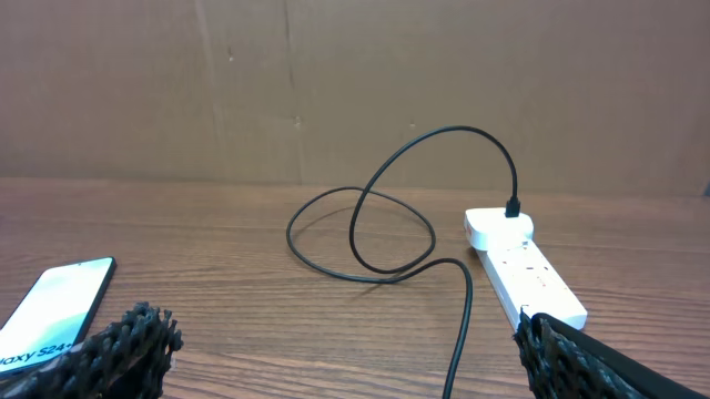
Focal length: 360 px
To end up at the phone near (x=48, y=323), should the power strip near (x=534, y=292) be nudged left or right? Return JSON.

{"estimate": "left"}

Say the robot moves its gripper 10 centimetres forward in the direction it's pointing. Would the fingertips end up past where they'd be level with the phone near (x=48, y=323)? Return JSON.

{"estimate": false}

